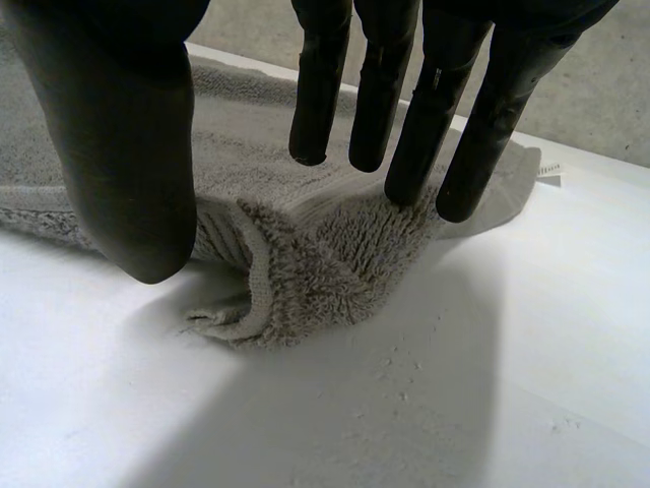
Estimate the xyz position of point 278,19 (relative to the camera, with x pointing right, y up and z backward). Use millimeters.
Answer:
(-73, 376, -677)

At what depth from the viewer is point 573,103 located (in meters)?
0.532

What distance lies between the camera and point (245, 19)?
0.705 meters

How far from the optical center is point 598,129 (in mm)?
530

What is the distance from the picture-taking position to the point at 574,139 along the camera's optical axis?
54.6cm

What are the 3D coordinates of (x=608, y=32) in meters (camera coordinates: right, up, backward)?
(0.355, 0.258, -0.490)

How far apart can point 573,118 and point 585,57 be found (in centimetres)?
7.5

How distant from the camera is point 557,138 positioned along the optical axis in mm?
554

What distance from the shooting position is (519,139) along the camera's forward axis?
21.47 inches

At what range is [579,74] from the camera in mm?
518

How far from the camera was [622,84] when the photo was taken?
502mm

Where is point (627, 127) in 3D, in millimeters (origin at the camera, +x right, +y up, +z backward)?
(398, 147, -516)

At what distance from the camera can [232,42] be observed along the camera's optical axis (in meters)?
0.732

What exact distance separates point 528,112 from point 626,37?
5.07 inches

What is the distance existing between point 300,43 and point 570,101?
0.423 metres
